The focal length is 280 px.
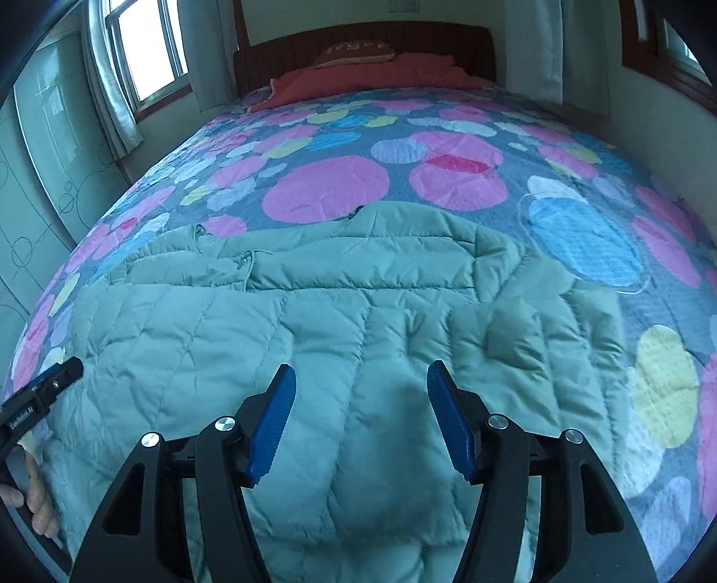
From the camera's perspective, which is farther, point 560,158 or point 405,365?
point 560,158

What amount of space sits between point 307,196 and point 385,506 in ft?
0.983

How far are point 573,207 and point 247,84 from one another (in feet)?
5.667

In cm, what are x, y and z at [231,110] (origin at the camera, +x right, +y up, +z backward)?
(-66.1, 95.4, -102.0)

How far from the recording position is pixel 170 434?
10.8 centimetres

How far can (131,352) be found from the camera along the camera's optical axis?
138 millimetres

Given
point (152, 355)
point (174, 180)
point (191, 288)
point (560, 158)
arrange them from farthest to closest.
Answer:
point (174, 180)
point (560, 158)
point (191, 288)
point (152, 355)

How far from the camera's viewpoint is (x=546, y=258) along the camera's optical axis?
0.545ft

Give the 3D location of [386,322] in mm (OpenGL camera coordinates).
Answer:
(14, -13, -161)

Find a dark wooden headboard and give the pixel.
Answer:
[358, 31]

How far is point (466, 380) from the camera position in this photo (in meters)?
0.129

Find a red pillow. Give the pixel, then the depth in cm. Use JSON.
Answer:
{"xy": [377, 76], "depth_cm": 83.8}

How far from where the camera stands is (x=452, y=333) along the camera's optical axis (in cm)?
14.7

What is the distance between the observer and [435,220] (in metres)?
0.204

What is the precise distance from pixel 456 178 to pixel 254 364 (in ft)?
0.948

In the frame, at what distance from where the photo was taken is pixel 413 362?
0.142 metres

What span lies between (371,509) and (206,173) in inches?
22.84

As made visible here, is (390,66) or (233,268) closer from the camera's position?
(233,268)

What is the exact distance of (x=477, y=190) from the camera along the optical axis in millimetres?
270
